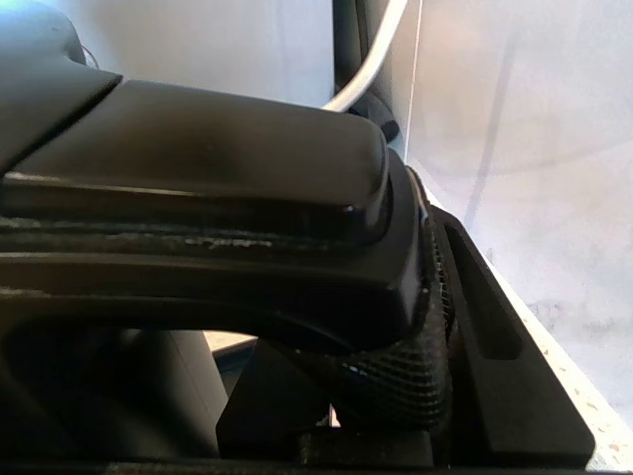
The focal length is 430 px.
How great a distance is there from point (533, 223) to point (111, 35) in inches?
11.40

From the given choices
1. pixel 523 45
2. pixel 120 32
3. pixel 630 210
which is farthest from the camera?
pixel 120 32

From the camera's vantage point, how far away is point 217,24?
1.031 feet

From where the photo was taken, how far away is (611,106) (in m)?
0.159

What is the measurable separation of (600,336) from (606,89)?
11.1 cm

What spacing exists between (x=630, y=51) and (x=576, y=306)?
11.6 cm

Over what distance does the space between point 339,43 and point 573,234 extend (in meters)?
0.255

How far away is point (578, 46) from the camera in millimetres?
167

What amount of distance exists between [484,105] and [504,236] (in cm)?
7.6

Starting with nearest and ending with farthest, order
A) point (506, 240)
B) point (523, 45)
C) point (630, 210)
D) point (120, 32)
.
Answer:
point (630, 210), point (523, 45), point (506, 240), point (120, 32)

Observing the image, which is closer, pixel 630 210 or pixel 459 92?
pixel 630 210

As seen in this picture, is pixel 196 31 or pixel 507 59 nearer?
pixel 507 59

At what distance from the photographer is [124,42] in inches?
11.72

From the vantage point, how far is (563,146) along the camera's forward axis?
18.6cm

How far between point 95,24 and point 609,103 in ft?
0.979

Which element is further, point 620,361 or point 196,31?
point 196,31

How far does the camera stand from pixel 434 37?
27.1cm

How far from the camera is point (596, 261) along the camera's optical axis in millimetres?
182

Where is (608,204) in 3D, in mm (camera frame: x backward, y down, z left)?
(-170, -14, -124)

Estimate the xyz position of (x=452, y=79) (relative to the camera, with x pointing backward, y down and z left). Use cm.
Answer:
(-25.9, -9.8, -8.5)

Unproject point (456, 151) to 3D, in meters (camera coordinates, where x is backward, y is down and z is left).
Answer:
(-0.272, -0.056, -0.092)

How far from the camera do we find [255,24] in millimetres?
323

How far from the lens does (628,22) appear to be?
5.70 inches
